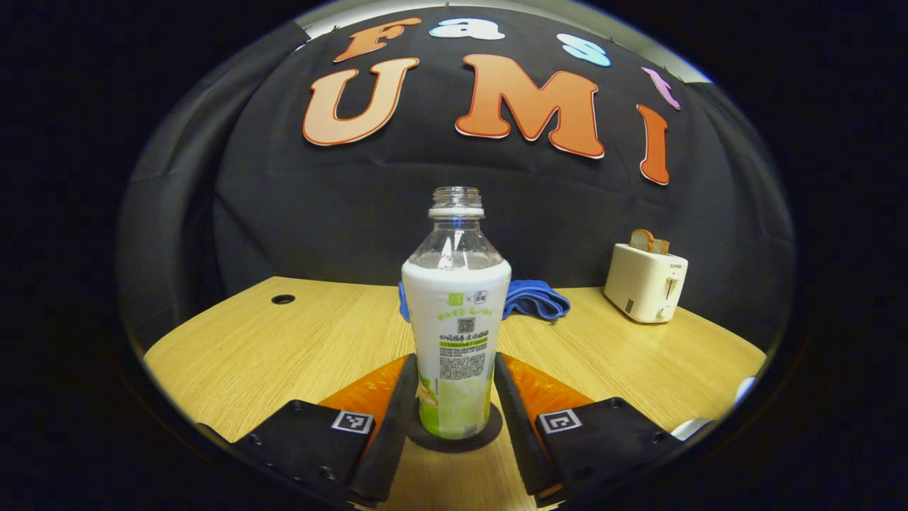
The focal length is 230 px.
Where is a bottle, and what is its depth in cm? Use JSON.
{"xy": [455, 270], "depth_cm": 9.3}
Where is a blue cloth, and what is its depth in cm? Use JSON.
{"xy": [534, 299], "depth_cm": 37.1}
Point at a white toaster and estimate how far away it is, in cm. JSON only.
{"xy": [644, 281], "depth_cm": 33.1}
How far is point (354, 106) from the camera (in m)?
0.369
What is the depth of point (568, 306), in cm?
37.4
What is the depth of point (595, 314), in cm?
38.6
